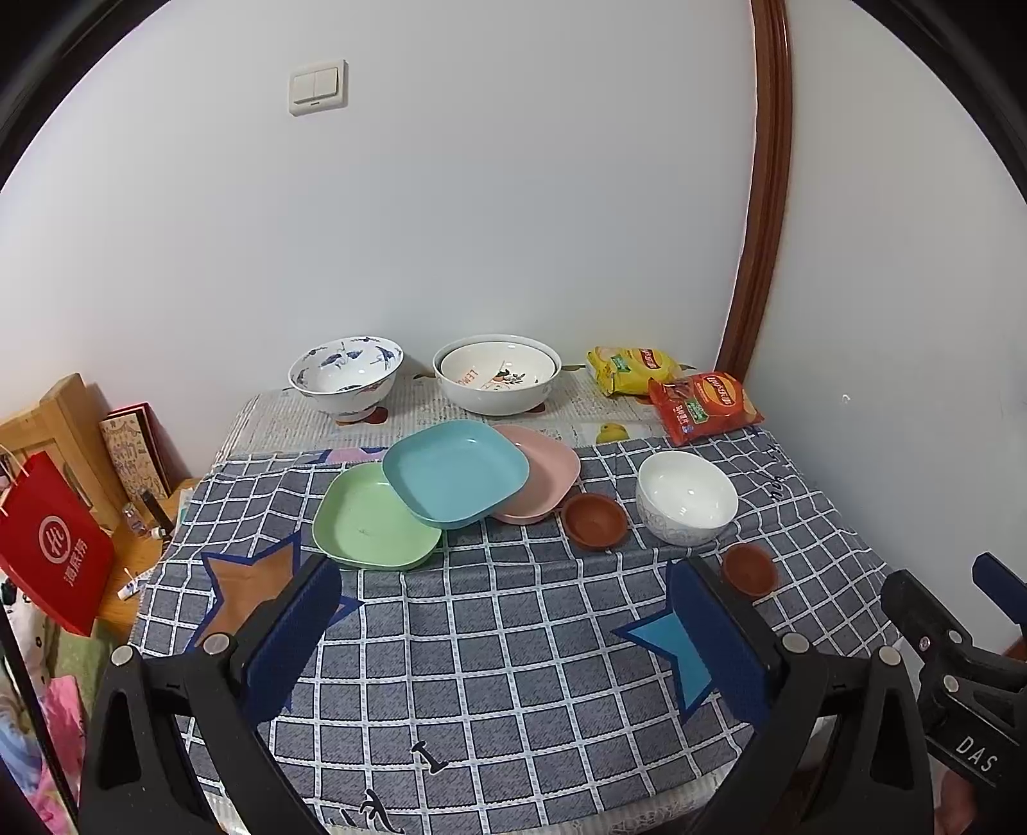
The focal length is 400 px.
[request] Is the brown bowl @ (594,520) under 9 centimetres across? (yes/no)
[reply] Yes
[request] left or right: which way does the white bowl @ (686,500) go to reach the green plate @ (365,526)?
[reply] left
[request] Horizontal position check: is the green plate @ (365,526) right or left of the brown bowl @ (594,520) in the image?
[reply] left
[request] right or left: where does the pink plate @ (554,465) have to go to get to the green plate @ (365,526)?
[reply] left
